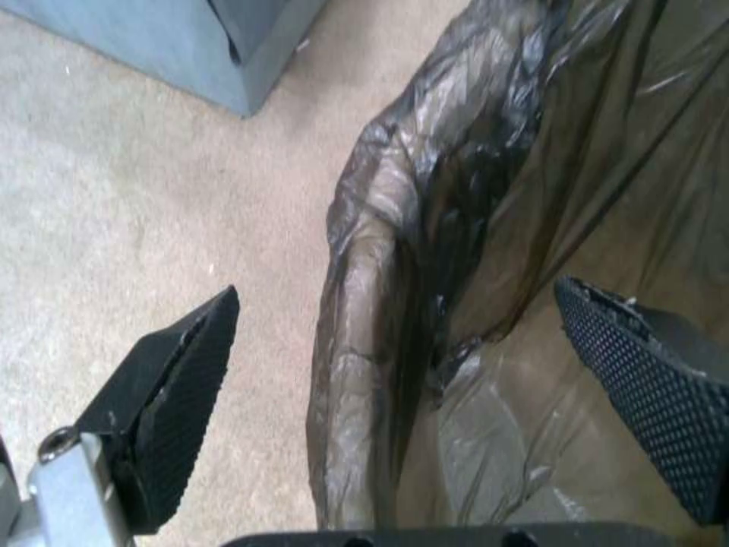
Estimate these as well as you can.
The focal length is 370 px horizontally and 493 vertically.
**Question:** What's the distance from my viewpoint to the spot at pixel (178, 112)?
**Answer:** The distance between the camera and the spot at pixel (178, 112) comes out to 47.3 centimeters.

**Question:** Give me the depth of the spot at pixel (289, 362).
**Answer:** The camera is separated from the spot at pixel (289, 362) by 36.8 centimeters.

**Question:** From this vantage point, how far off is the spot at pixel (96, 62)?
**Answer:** From the lens, the spot at pixel (96, 62) is about 50.0 centimeters away.

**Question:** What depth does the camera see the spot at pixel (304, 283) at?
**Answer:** From the viewpoint of this photo, the spot at pixel (304, 283) is 39.6 centimeters away.

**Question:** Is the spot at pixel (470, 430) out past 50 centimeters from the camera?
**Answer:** No.

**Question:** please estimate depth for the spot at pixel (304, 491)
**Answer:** The distance between the lens and the spot at pixel (304, 491) is 32.7 centimeters.

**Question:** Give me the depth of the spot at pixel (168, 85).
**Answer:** The camera is separated from the spot at pixel (168, 85) by 48.7 centimeters.

